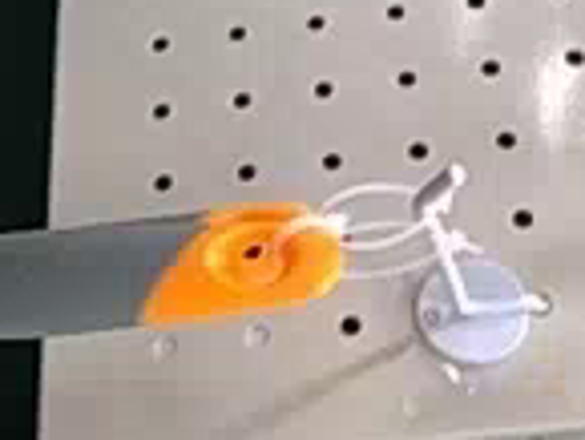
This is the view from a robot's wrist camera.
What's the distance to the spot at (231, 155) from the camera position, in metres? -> I'd say 0.302 metres.
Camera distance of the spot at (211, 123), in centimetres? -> Approximately 30.9 centimetres.
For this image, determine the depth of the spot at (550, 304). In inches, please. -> Roughly 10.6 inches.
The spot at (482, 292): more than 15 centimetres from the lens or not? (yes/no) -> Yes
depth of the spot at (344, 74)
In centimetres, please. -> Depth: 31.1 centimetres.
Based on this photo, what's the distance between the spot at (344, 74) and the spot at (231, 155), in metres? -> approx 0.050 metres
